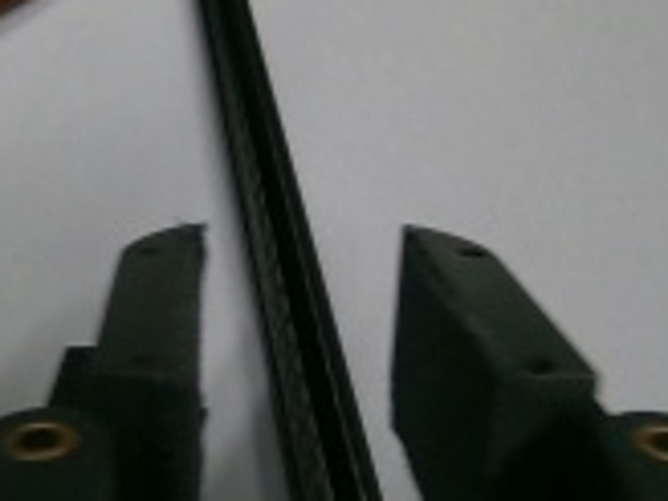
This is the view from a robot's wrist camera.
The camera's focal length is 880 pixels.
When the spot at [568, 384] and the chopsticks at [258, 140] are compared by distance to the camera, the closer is the spot at [568, 384].
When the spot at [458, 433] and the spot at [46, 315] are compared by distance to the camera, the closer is the spot at [458, 433].
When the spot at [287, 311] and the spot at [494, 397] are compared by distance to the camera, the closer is the spot at [494, 397].
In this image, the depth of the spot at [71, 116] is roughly one hundred fifty millimetres.
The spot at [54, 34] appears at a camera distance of one hundred fifty-nine millimetres.
